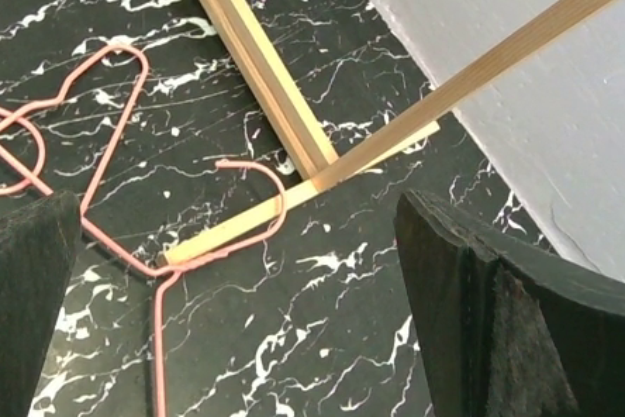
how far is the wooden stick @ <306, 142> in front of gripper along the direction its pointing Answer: 17.4cm
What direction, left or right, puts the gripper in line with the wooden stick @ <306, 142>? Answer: right
